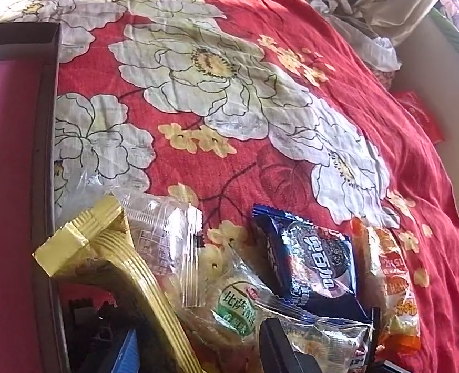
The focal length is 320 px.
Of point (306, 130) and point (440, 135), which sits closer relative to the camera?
point (306, 130)

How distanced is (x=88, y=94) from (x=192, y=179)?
9.8 centimetres

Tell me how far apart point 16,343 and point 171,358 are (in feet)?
0.231

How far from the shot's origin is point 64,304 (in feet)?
0.408

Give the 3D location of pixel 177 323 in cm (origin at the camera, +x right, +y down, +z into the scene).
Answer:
(-1.9, 5.0, 11.1)

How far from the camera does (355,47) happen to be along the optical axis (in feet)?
3.912

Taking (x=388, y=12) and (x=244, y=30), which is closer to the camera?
(x=244, y=30)

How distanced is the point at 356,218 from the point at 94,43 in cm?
25.2

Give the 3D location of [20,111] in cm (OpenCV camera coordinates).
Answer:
(-12.9, -5.3, 17.0)

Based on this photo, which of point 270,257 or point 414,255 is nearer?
point 270,257

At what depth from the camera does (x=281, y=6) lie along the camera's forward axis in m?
0.510

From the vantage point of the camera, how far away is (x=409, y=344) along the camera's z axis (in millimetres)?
180

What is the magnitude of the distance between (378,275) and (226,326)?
0.400ft

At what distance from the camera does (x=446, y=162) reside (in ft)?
4.450

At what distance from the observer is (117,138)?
0.190 m

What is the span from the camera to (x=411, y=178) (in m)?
0.344

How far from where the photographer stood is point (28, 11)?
0.775ft

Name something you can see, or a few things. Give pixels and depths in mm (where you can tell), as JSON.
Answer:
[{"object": "gold wafer bar", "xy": [138, 298], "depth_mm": 106}, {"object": "tray", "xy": [45, 177]}]
